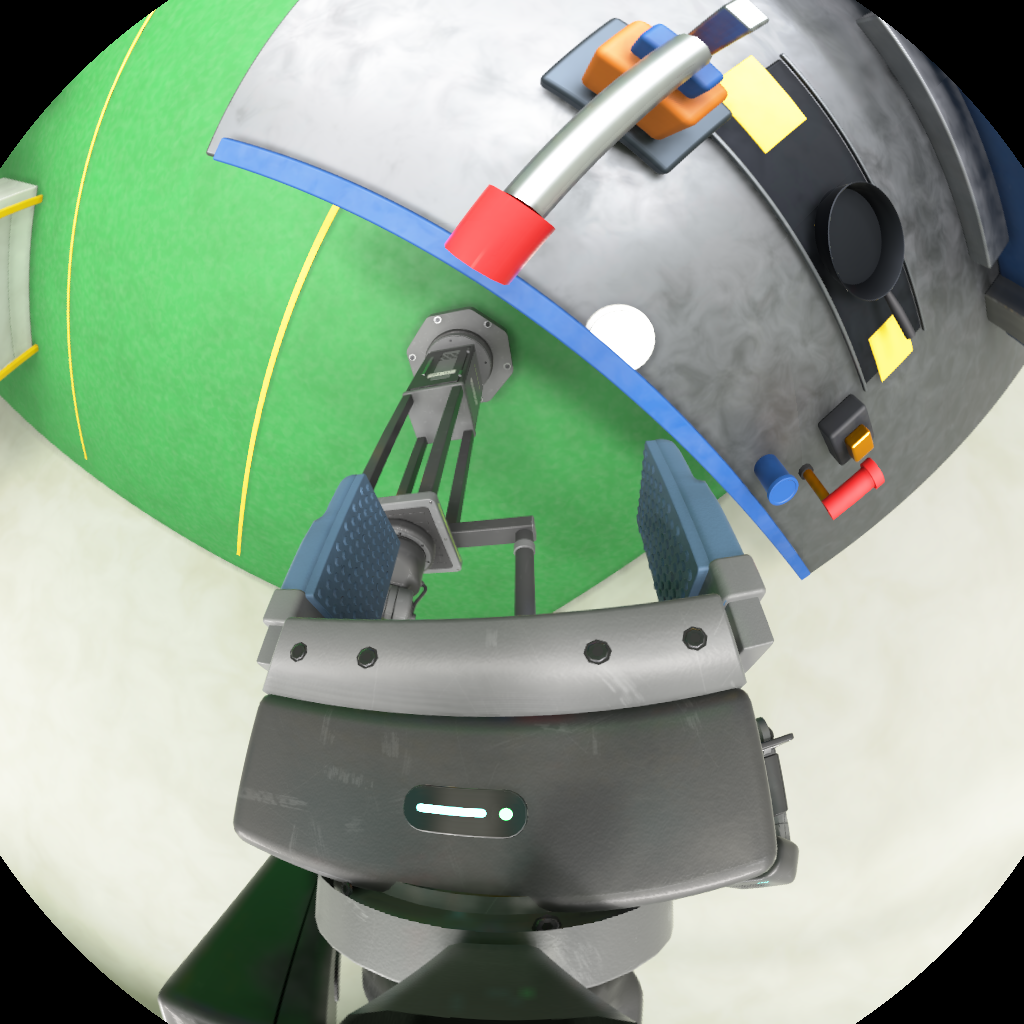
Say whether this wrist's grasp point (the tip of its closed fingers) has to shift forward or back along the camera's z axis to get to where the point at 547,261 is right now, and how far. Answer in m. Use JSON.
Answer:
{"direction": "forward", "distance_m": 0.243}

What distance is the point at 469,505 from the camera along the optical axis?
1.830 m

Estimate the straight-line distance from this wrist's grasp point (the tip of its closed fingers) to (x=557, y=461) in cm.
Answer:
153.2

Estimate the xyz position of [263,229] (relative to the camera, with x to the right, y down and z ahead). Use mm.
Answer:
(-911, -1036, 862)

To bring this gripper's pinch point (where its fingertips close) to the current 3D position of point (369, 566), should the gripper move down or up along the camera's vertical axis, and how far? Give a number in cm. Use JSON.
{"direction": "down", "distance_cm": 2.4}

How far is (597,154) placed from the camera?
0.481 ft

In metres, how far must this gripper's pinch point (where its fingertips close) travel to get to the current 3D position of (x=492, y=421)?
1.414

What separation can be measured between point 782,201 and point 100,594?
353.8cm

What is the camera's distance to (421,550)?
608 mm

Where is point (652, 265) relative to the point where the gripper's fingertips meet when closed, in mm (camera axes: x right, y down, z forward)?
(176, -300, 236)

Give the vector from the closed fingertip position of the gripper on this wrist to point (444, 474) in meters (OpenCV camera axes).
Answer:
(-0.310, -0.168, 1.562)

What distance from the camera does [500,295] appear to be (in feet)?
1.284

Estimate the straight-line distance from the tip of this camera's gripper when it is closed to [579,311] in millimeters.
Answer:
390

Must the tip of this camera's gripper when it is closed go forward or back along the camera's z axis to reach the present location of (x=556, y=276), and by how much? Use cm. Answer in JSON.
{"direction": "forward", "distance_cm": 25.6}

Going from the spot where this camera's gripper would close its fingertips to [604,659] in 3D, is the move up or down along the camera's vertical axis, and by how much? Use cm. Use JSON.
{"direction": "down", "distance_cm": 3.0}

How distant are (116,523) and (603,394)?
346.2 cm

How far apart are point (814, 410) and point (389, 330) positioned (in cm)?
131.8

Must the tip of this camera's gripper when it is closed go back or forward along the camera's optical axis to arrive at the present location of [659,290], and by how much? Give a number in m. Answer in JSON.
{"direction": "forward", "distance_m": 0.258}

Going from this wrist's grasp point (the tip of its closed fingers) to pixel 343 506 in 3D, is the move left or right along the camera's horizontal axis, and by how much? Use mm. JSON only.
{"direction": "left", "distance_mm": 53}

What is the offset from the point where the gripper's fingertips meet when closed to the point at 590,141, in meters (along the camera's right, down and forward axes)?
(0.048, -0.213, 0.006)
